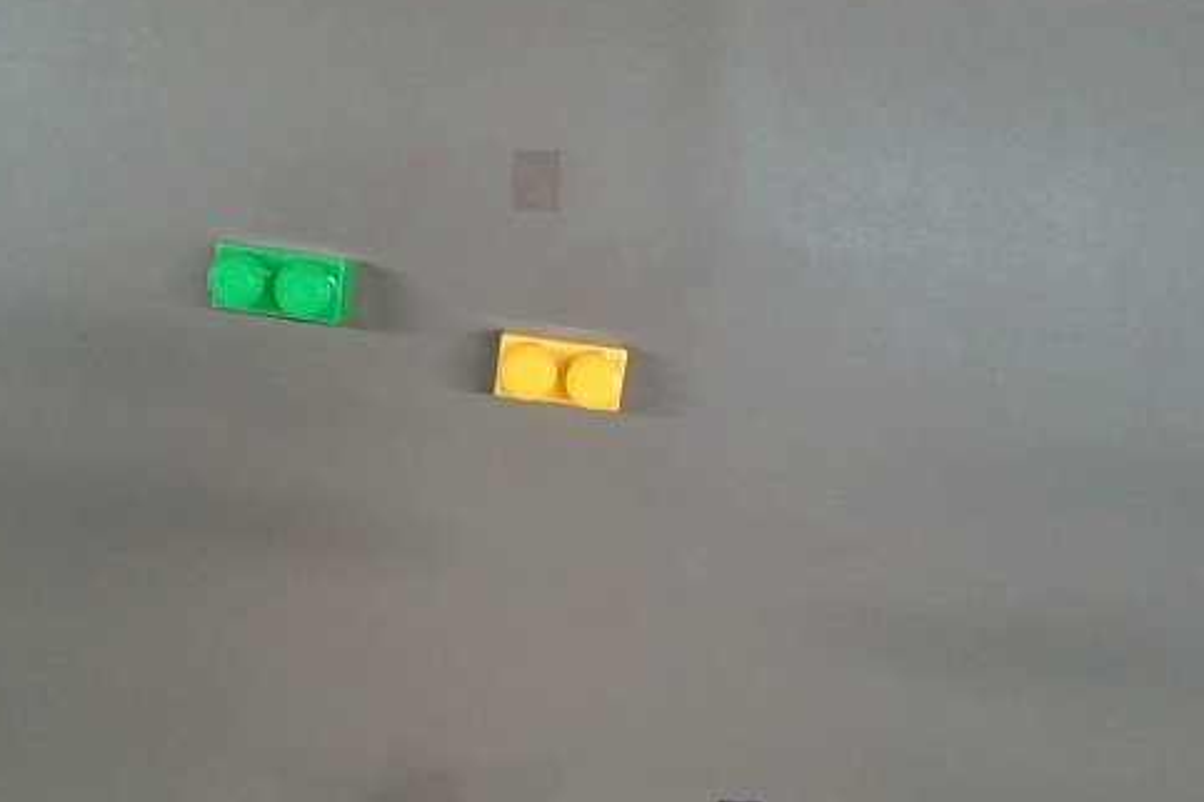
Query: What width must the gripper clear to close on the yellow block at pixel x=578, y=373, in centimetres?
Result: 3.1 centimetres
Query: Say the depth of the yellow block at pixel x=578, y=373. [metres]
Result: 0.462 metres
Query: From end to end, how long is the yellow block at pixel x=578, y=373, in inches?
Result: 2.4 inches
